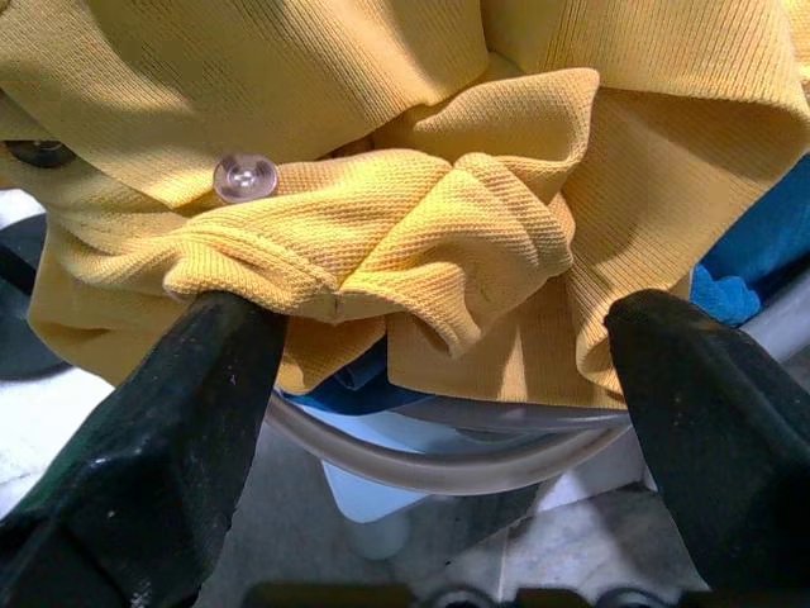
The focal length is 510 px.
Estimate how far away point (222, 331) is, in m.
0.073
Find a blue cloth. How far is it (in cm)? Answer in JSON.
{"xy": [743, 266], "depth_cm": 14.8}
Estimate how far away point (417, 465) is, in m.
0.216
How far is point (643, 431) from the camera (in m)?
0.090
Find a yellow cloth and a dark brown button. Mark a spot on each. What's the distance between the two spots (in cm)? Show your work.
Yellow cloth: at (634, 120), depth ≈ 9.8 cm
Dark brown button: at (46, 155), depth ≈ 10.9 cm
Difference across the image ≈ 12.2 cm
Depth difference = 10.9 − 9.8 = 1.1 cm
Distance = √(difference across the image² + depth difference²) = √(12.2² + 1.1²) = 12.2 cm
